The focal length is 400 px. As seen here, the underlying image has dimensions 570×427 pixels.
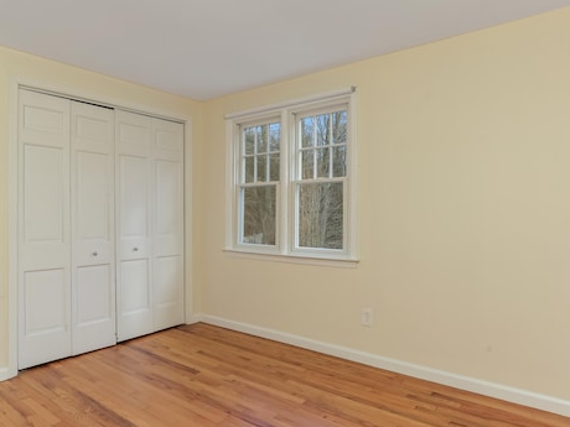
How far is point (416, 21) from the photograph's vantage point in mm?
2588

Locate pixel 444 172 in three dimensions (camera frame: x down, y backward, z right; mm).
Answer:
(-289, -2861, 1126)

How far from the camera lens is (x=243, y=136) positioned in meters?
4.20

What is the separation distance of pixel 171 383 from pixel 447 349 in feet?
6.48

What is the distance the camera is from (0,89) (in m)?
2.83

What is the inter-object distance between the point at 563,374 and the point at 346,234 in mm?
1681

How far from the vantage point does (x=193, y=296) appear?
435 cm

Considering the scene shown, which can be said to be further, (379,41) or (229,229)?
(229,229)

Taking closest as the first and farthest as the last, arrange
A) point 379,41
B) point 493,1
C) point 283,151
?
point 493,1, point 379,41, point 283,151

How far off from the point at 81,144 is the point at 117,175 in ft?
1.33

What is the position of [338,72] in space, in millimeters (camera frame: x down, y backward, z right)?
(-1184, -3363, 448)

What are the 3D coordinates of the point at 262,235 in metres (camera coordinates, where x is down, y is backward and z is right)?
(0.23, -4.04, -0.24)

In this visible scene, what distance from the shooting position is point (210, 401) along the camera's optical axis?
2.51 metres

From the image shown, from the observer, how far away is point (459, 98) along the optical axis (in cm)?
281

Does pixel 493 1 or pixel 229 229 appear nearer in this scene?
pixel 493 1

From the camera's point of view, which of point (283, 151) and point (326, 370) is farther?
point (283, 151)

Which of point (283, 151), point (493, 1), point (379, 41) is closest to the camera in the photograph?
point (493, 1)

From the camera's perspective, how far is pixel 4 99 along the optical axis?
2.85m

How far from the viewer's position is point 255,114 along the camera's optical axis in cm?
393

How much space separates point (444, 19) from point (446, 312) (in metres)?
1.95

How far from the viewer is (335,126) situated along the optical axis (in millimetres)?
3517

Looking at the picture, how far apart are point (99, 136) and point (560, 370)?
3.82 meters

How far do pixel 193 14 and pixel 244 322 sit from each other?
280cm
